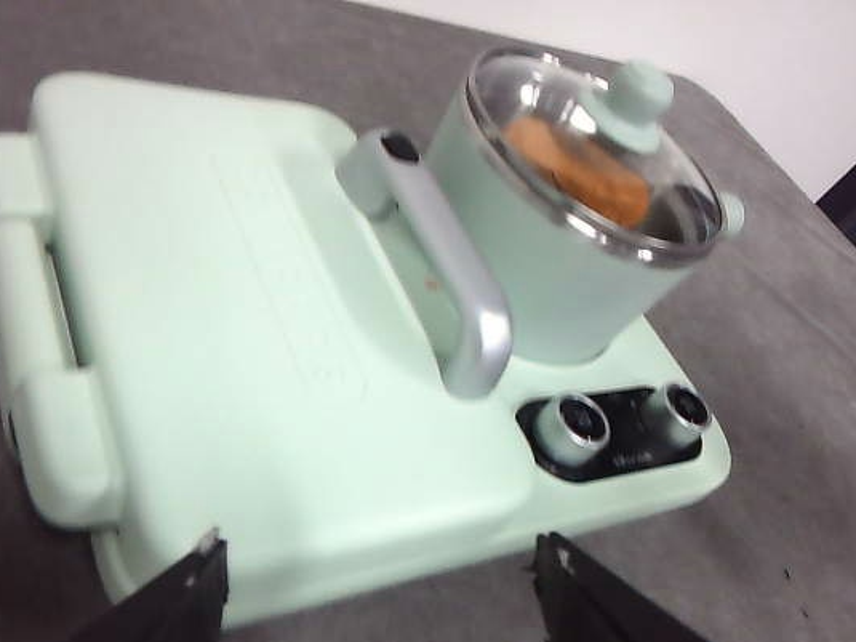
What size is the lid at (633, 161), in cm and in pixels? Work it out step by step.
Physical span ≈ 15.0 cm
Edge pixels: (493, 51), (718, 228)
Apparent span = sqrt((718 - 493)^2 + (228 - 51)^2) = 286 px
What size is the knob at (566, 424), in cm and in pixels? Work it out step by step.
Physical span ≈ 3.3 cm
Edge pixels: (546, 404), (596, 454)
Apparent span = sqrt((596 - 546)^2 + (454 - 404)^2) = 71 px
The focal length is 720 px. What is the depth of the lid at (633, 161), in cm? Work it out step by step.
Depth = focal length * physical span / apparent span = 720 * 15.0 / 286 = 37.8 cm
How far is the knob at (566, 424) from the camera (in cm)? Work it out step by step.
Depth = focal length * physical span / apparent span = 720 * 3.3 / 71 = 33.5 cm
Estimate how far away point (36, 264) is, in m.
0.282
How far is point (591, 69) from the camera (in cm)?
86.4
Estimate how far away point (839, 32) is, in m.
1.061
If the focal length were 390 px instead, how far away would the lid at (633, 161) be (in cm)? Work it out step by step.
Depth = focal length * physical span / apparent span = 390 * 15.0 / 286 = 20.5 cm
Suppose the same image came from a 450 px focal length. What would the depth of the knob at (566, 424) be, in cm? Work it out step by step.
Depth = focal length * physical span / apparent span = 450 * 3.3 / 71 = 20.9 cm
